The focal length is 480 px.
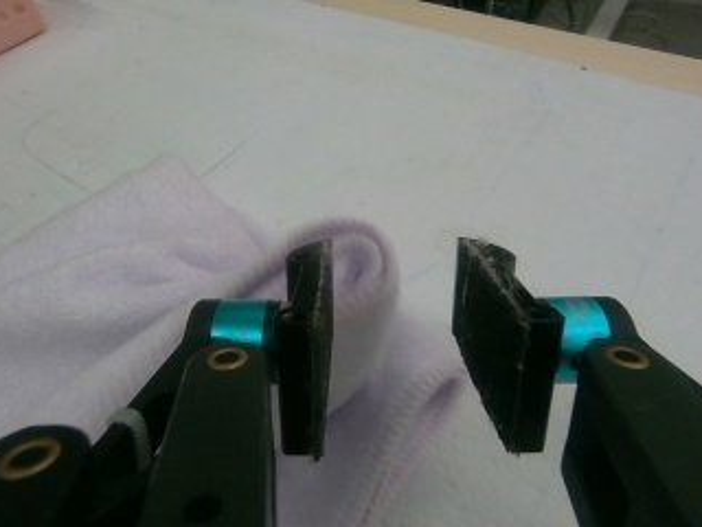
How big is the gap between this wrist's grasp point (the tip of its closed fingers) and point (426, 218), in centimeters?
11.4

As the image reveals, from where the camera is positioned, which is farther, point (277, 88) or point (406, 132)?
point (277, 88)

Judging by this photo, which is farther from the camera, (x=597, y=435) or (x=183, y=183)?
(x=183, y=183)

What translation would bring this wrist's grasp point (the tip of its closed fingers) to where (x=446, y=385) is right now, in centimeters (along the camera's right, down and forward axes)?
(2.6, 3.4, 5.5)

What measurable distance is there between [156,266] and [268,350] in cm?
14.9

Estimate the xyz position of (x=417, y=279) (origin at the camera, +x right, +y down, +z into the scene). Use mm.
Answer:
(28, 7, 198)

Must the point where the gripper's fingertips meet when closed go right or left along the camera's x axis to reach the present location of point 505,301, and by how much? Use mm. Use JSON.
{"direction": "right", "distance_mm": 19}

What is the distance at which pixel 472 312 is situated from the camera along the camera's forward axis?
9.7 cm

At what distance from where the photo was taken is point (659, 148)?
0.232m

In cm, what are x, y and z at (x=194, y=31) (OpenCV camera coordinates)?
(-12.1, -17.9, 36.4)

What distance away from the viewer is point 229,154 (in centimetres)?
26.4

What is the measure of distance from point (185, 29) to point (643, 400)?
0.404 m

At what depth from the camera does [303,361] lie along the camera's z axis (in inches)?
3.01

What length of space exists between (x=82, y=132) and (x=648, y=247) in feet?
1.036

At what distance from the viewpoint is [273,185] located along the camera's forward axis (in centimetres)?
24.4

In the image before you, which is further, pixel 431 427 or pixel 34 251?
pixel 34 251

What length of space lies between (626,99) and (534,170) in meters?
0.079

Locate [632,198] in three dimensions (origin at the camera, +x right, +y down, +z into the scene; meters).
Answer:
(0.127, -0.029, 0.215)

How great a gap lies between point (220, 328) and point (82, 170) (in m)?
0.240

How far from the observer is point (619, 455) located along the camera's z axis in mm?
59

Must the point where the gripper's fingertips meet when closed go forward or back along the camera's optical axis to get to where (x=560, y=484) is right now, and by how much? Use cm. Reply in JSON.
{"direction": "forward", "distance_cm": 3.4}

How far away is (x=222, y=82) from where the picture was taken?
12.33 inches

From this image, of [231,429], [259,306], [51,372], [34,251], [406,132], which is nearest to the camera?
[231,429]

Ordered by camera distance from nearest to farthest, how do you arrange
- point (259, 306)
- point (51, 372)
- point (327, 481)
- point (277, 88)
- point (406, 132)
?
point (259, 306) < point (327, 481) < point (51, 372) < point (406, 132) < point (277, 88)

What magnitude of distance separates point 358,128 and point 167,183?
0.106 m

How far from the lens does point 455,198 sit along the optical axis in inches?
8.87

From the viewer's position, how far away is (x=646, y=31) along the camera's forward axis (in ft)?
4.785
